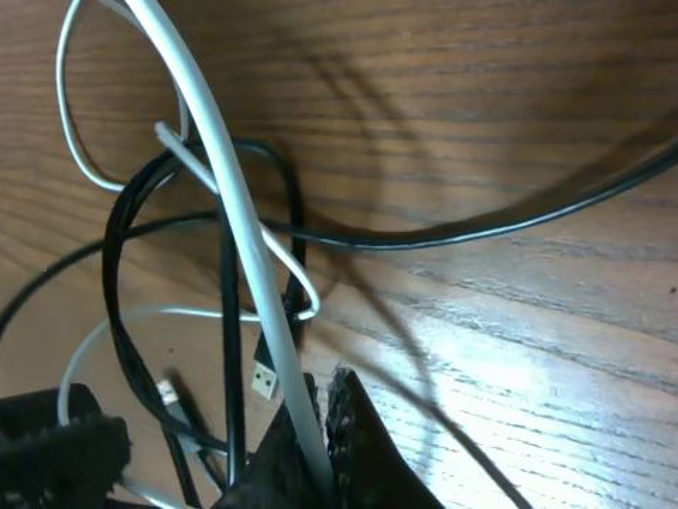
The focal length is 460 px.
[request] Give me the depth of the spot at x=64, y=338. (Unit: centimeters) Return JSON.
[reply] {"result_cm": 27.9}
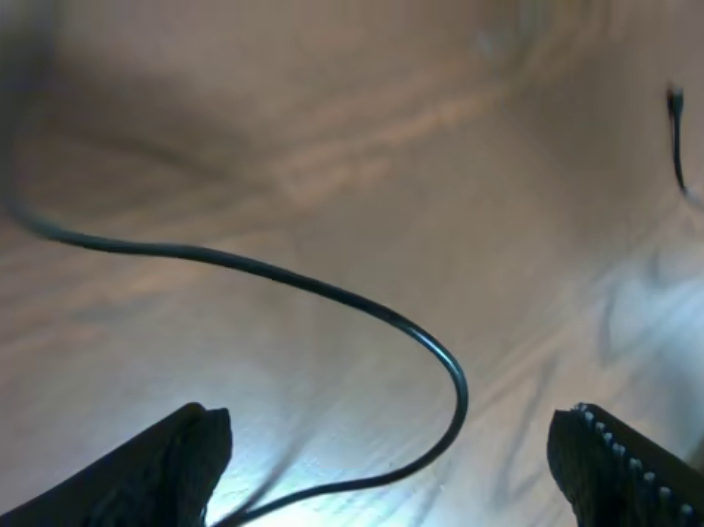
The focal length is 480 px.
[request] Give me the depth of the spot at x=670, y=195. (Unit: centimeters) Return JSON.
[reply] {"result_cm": 41.9}
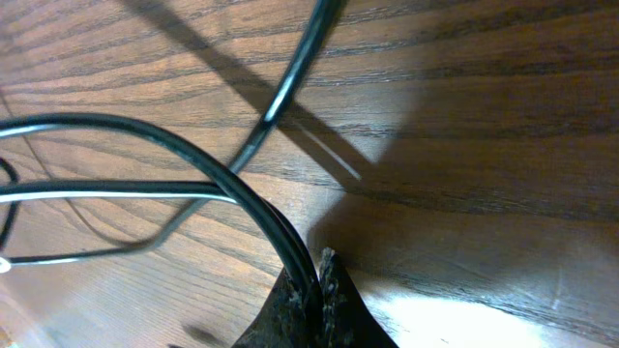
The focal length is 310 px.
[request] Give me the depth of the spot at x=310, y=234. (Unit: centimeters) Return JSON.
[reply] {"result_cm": 9.6}
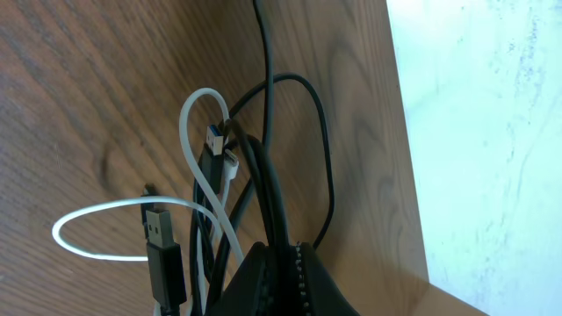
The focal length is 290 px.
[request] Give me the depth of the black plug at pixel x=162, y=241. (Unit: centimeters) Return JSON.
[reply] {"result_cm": 15.0}
